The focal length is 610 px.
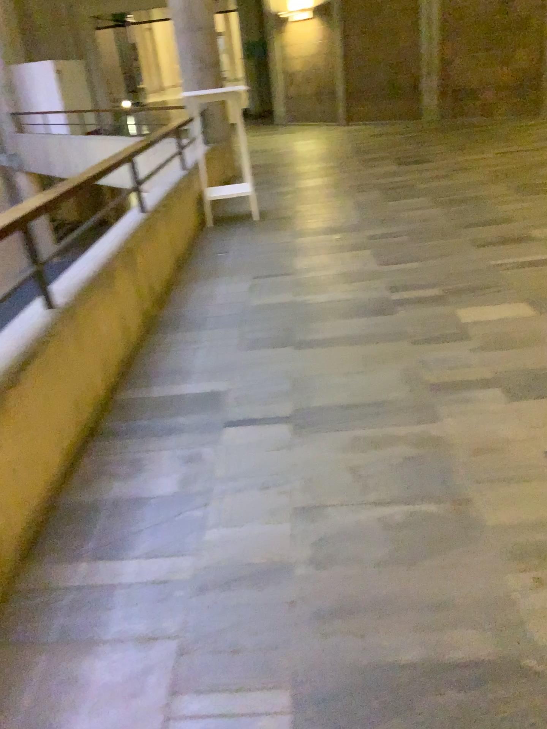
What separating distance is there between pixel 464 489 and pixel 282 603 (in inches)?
29.8

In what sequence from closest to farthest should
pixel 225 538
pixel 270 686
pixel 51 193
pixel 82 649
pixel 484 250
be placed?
pixel 270 686, pixel 82 649, pixel 225 538, pixel 51 193, pixel 484 250

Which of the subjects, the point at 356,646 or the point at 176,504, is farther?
the point at 176,504

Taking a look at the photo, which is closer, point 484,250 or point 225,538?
point 225,538

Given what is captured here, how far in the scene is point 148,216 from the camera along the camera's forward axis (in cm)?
407

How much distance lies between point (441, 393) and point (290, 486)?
864 millimetres

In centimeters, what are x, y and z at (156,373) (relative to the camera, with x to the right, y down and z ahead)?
(-60, 9, 313)

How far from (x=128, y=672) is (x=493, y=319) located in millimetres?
2509

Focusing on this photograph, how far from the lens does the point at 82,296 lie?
2799 mm

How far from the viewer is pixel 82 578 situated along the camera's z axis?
190 centimetres

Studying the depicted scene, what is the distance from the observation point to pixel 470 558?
1794 mm

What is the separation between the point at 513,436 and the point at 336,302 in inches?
66.1

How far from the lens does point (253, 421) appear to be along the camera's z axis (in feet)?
8.63

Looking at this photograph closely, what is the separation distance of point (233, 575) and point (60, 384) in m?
1.10

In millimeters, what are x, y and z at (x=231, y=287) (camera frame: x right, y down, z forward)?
(-288, -480, 4211)

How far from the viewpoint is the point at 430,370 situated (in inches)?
112

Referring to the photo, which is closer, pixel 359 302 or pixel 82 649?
pixel 82 649

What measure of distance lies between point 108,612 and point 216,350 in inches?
68.6

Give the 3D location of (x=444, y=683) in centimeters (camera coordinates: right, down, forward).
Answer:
(41, 79, 146)

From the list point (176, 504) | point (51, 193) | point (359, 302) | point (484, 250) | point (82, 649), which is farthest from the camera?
point (484, 250)

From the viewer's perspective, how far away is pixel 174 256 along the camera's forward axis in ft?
14.8

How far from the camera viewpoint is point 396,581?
1.76 m

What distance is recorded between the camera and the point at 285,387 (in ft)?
9.37
